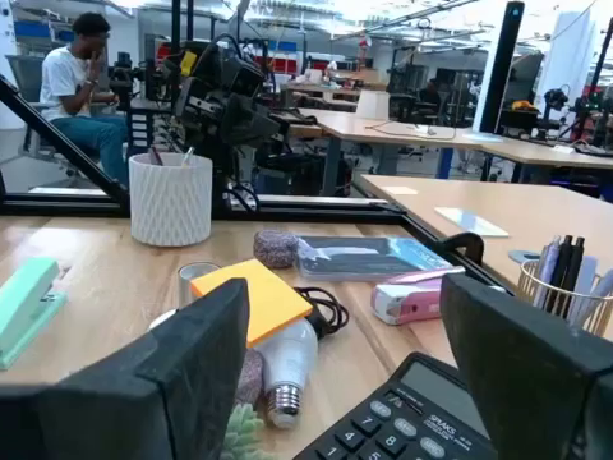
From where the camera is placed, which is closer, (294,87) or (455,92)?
(294,87)

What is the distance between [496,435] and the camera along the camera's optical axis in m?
0.08

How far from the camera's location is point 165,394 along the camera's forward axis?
2.38 inches

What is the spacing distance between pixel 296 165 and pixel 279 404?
272.5cm

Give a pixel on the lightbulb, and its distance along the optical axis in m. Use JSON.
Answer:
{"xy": [286, 366], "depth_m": 0.318}

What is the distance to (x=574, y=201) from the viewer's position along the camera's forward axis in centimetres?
120.7

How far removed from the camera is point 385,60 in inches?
192.72

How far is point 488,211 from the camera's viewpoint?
98.8 centimetres

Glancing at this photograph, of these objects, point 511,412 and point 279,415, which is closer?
point 511,412

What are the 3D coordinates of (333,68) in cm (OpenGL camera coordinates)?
(31.3, 186.4, -475.8)

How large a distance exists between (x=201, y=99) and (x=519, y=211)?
830 mm

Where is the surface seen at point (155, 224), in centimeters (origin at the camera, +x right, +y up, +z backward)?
(-21.2, 0.8, -57.7)

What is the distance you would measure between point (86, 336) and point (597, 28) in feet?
17.88

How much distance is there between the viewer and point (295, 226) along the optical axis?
73.3 centimetres

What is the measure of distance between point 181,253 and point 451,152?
3.54 m

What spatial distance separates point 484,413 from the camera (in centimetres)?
8.6

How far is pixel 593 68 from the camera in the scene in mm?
4272

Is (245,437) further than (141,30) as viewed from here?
No
